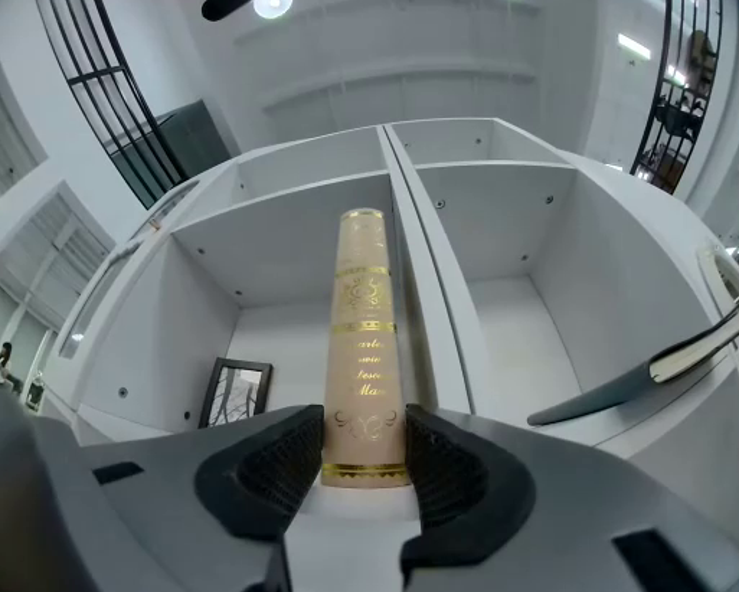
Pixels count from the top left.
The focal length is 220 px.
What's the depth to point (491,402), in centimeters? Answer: 9.3cm.
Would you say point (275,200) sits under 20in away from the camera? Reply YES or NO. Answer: YES.
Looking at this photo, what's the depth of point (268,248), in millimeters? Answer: 352mm.
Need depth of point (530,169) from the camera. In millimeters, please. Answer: 241mm.
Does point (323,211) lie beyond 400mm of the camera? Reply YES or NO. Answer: NO.
